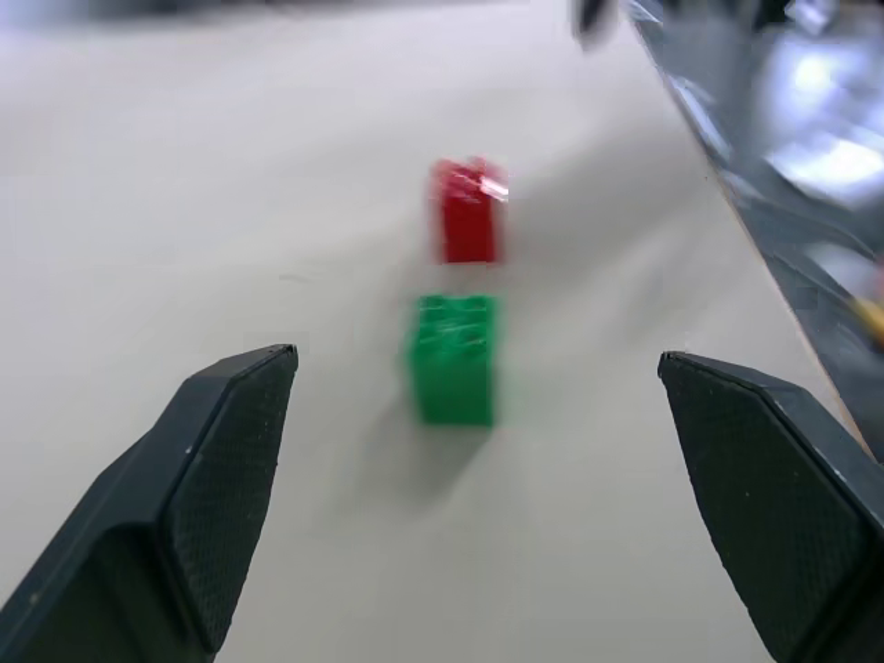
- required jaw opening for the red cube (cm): 3
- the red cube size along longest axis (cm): 5
